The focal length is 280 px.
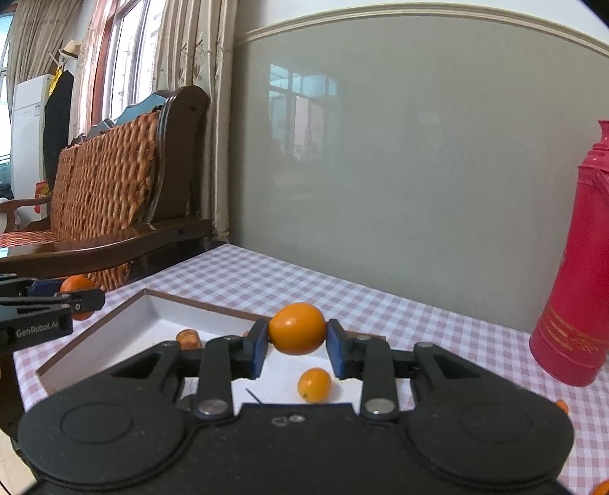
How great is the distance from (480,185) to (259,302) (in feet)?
1.36

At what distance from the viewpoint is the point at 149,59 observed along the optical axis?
1.04 metres

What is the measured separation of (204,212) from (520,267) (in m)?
0.71

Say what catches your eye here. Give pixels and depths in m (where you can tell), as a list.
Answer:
- checked tablecloth [438,324]: 0.402 m
- red thermos [579,267]
- box [126,324]: 0.320 m
- smaller yellow-orange fruit [298,328]: 0.130 m

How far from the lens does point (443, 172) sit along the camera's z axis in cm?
42.0

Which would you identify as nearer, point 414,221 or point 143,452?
point 143,452

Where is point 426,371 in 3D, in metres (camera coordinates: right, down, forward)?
(0.037, 0.033, 0.072)

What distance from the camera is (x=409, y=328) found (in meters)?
0.39

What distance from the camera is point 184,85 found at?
60.5 centimetres

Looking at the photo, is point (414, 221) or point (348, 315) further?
point (414, 221)

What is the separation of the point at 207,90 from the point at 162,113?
0.13 metres

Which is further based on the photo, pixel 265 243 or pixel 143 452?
pixel 265 243

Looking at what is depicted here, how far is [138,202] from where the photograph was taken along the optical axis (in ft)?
1.92

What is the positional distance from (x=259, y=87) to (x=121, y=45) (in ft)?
5.50

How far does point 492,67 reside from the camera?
0.31 metres

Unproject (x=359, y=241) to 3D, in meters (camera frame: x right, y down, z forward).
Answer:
(0.121, -0.033, 0.548)

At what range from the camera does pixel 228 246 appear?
676 millimetres

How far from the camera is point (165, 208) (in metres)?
0.60
